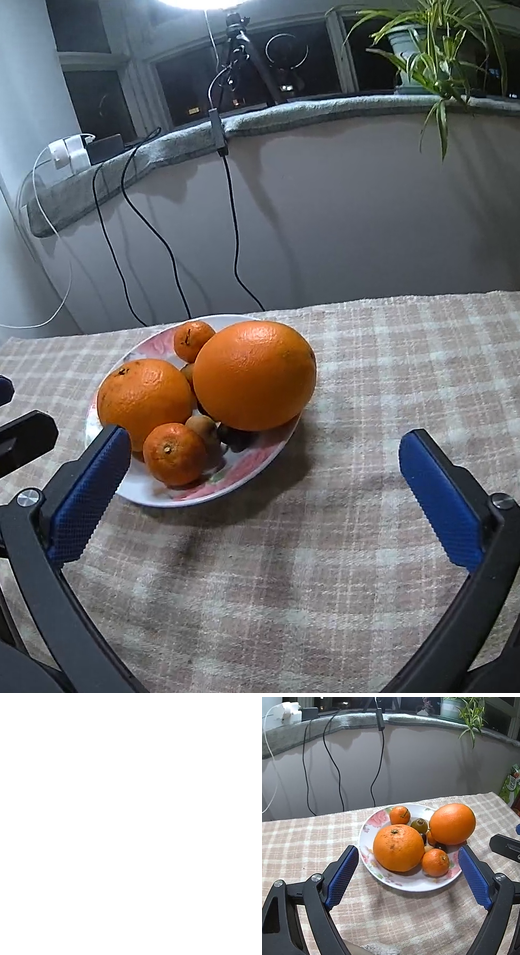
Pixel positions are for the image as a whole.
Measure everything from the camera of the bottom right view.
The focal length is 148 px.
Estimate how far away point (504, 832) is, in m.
0.311
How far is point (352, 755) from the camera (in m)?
0.411
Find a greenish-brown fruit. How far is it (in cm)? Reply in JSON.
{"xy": [419, 825], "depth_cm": 25.7}
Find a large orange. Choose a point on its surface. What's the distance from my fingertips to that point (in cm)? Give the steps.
Where the fingertips would meet: at (408, 845), depth ≈ 13.1 cm
Large orange: at (451, 823), depth ≈ 20.5 cm
Forward = object depth - fingertip depth = 20.5 - 13.1 = 7.4 cm
Right of the fingertips ≈ 6.2 cm
Down from the fingertips ≈ -1.1 cm
Total distance = √(forward² + right² + down²) = √(7.4² + 6.2² + (-1.1)²) = 9.7 cm
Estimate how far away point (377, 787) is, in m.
0.513
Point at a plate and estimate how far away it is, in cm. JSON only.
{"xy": [365, 832], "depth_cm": 23.2}
